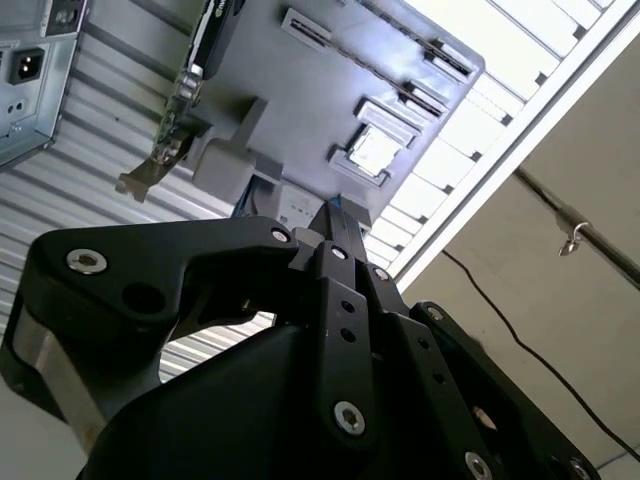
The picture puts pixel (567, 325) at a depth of 157 centimetres.
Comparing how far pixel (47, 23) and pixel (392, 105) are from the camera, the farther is pixel (392, 105).
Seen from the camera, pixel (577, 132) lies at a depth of 115 centimetres.
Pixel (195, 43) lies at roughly 24 centimetres from the camera.
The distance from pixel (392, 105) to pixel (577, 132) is 110 centimetres.
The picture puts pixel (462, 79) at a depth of 30 centimetres.
